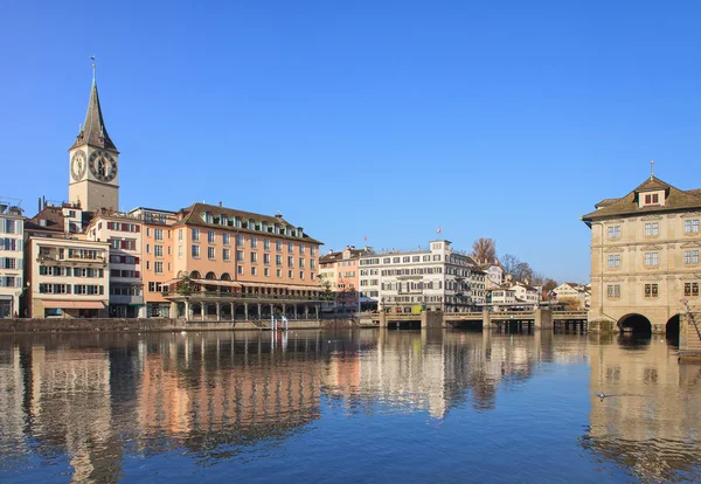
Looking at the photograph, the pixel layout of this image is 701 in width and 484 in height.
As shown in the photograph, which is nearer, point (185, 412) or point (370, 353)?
point (185, 412)

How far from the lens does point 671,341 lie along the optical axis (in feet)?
205

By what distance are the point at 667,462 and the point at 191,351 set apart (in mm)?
40174

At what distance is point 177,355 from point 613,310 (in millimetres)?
56285

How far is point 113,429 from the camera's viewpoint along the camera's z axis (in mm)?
18281

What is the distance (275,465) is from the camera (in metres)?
14.9

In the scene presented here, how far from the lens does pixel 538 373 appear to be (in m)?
34.1

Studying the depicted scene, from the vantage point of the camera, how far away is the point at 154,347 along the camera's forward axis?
5303 centimetres

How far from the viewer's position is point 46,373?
31859 millimetres

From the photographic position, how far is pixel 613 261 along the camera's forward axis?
7656 centimetres

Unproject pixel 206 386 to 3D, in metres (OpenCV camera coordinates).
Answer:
(-6.51, 6.51, 27.17)

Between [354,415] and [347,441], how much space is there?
3.58 m

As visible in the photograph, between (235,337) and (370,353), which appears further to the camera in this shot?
(235,337)

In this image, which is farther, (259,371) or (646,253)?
(646,253)

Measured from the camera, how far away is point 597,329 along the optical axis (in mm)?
77312

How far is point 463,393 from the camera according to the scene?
85.0ft

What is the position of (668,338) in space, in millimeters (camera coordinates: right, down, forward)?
(36430, 11029, 68938)

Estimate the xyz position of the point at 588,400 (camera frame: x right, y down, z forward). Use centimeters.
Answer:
(959, 638, 2430)

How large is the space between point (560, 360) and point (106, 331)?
58741 mm

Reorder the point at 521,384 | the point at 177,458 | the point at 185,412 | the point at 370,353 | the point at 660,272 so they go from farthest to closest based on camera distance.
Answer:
the point at 660,272, the point at 370,353, the point at 521,384, the point at 185,412, the point at 177,458

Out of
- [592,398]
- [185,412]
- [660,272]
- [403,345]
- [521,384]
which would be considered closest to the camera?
[185,412]

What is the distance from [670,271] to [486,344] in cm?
2661

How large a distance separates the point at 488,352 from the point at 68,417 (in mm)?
36930
